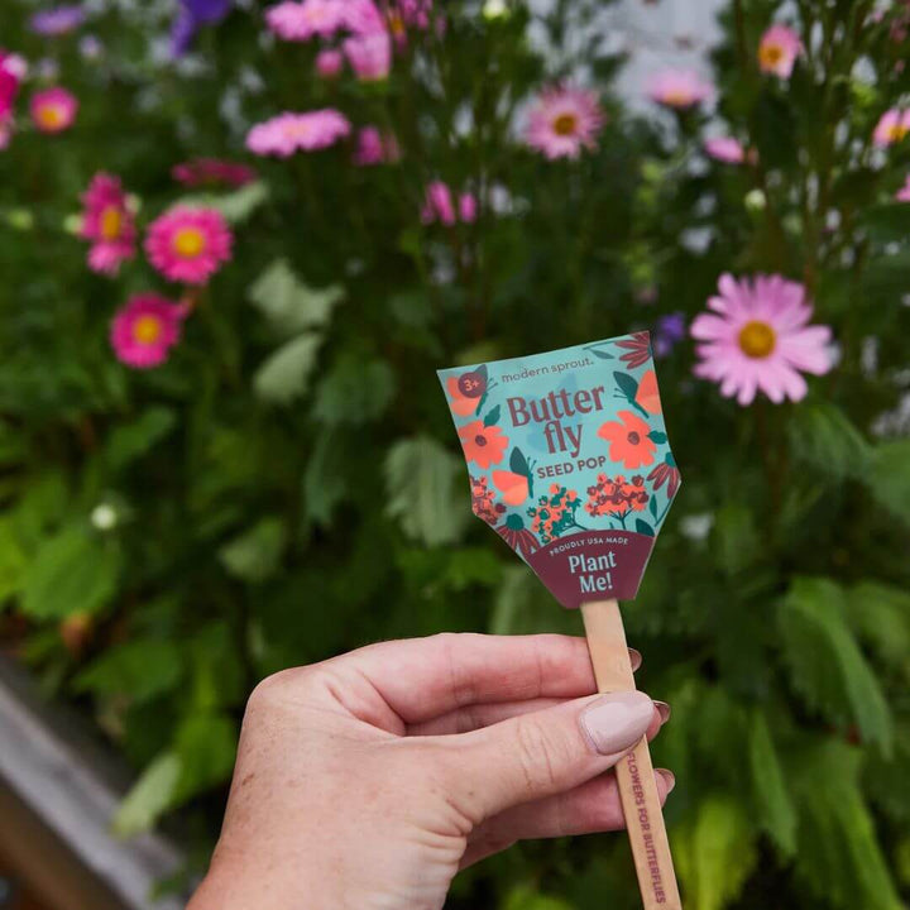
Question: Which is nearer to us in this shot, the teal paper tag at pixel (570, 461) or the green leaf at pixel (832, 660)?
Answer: teal paper tag

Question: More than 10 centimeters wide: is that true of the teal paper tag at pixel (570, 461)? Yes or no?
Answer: No

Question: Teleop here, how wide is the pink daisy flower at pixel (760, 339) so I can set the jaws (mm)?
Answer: 57

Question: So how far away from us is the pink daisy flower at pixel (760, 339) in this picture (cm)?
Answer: 56.7

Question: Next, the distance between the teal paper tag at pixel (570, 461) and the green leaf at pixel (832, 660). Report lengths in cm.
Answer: 25.6

